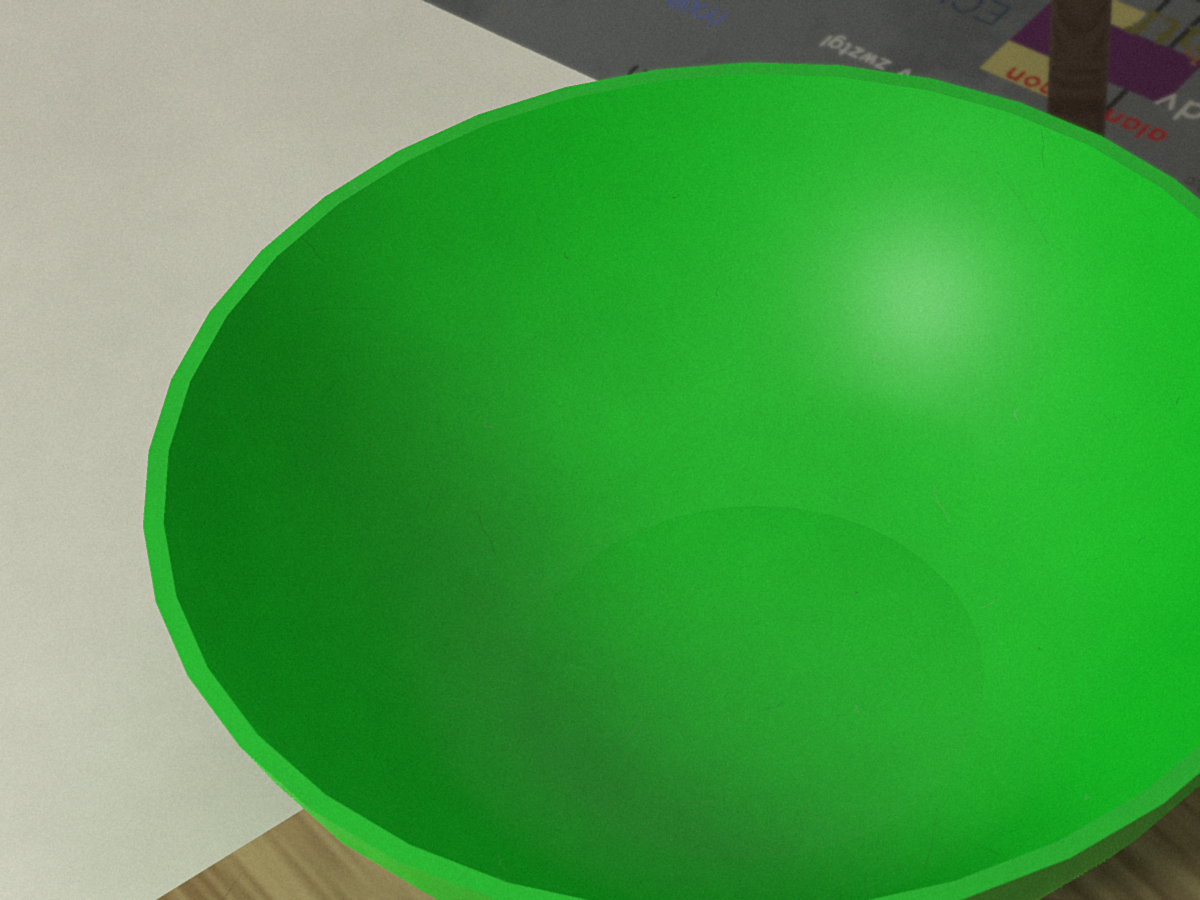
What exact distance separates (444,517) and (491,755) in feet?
0.15

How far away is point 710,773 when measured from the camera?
1.646 ft

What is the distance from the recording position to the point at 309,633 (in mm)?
501

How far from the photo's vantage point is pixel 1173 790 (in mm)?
429

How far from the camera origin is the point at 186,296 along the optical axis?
0.59 metres

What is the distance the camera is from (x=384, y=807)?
0.48 meters

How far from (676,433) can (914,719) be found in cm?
6.9

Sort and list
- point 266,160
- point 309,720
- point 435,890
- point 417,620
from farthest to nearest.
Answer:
point 266,160 → point 417,620 → point 309,720 → point 435,890

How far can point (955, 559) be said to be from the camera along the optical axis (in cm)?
52.8

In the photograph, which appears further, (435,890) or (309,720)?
(309,720)

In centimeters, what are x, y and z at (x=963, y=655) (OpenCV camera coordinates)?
(5.7, 3.2, 51.5)

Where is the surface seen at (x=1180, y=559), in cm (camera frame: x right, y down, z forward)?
(8.8, 1.7, 50.1)

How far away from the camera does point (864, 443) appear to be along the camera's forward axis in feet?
1.78

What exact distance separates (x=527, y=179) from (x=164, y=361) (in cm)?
8.2

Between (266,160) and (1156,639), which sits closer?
(1156,639)

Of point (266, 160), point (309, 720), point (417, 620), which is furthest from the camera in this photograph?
point (266, 160)

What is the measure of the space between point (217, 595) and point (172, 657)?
0.171ft

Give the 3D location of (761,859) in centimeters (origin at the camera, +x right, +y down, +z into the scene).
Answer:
(2.4, 6.1, 49.0)

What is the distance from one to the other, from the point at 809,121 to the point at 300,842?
143mm

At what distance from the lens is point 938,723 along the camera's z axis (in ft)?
1.66

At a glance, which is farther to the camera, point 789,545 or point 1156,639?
point 789,545

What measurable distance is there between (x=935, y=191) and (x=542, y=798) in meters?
0.12

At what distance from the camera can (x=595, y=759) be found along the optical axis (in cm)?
50.5
